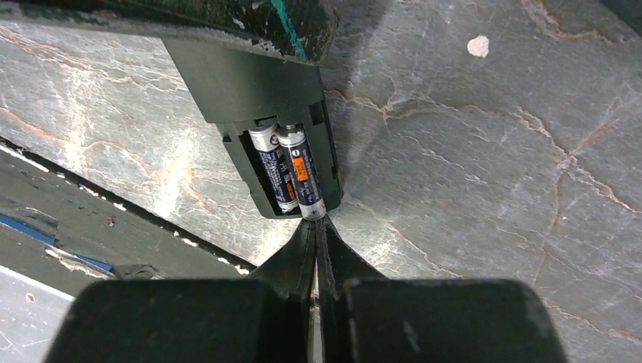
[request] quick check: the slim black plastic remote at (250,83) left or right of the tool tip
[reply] Left.
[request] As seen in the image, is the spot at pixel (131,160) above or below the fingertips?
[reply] Above.
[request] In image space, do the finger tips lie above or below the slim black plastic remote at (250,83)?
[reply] Below.
